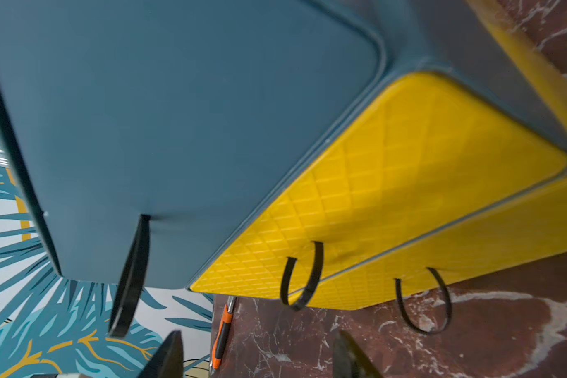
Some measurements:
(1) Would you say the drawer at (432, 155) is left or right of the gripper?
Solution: right
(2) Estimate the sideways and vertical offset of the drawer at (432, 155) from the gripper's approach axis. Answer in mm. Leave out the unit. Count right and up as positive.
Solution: (47, 61)
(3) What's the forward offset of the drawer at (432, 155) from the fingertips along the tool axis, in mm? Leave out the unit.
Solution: 9
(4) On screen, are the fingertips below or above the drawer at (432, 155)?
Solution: below
